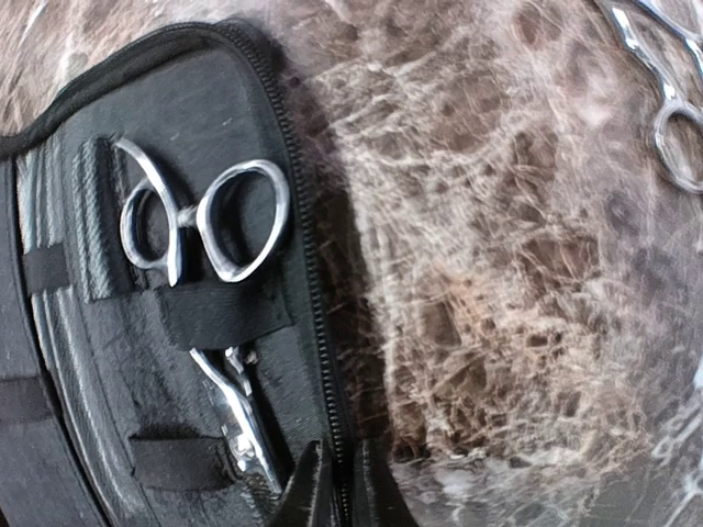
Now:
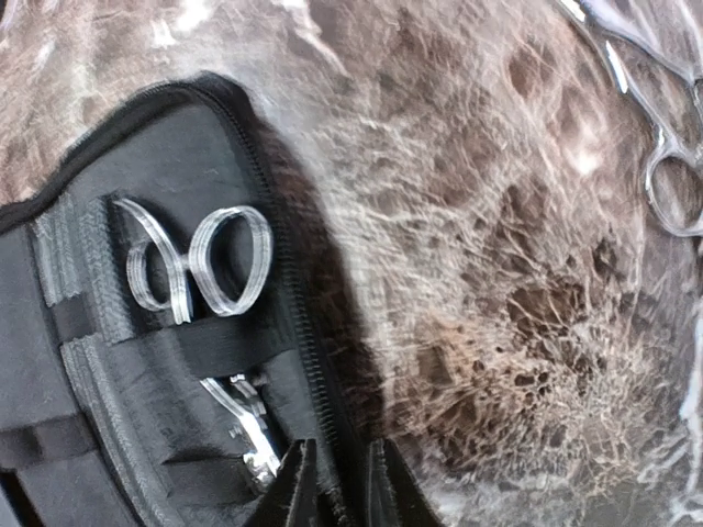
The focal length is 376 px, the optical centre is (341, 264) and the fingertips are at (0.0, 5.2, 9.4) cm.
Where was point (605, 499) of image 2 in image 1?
[620, 476]
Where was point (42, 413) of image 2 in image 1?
[1, 369]
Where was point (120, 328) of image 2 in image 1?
[100, 284]
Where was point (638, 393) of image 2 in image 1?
[654, 357]
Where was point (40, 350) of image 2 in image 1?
[8, 300]
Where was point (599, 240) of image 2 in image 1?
[610, 193]
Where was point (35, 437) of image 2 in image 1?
out of view
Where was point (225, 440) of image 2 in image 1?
[204, 419]
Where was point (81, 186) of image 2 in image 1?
[77, 125]
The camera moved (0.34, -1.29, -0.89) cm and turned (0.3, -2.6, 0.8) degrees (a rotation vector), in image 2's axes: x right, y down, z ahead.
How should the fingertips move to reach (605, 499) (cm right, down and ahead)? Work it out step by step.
Same point in image 1: (620, 476)
Lens distortion: noticeable, but triangulation still works here
Corrected for the turn = (620, 476) rotated by (-0.3, 2.6, -0.8) degrees = (651, 482)
Shift in x = 651 - 605 = 46 px
Pixels from centre = 651 - 341 = 310 px
Depth = (focal length × move right - pixels from centre × move ahead) / shift = (376 × 0.34 - 310 × (-0.89)) / 46 = (127.84 - (-275.9)) / 46 = 403.74 / 46 = 8.8 cm
Right of the camera ≈ 8.9 cm
Down from the camera ≈ 7.9 cm
From the fingertips = (right, down, depth) - fingertips = (8.9, 7.9, 8.8) - (0.0, 5.2, 9.4) = (8.9, 2.7, -0.6) cm
Between the fingers? no
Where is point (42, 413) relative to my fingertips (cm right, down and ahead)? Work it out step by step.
Same point in image 1: (1, 369)
Lens distortion: too large to triangulate
Depth by eye ≈ 12.8 cm
Right of the camera ≈ -14.0 cm
Down from the camera ≈ 7.0 cm
From the fingertips = (right, down, depth) - fingertips = (-14.0, 7.0, 12.8) - (0.0, 5.2, 9.4) = (-14.0, 1.8, 3.4) cm
Between the fingers? no
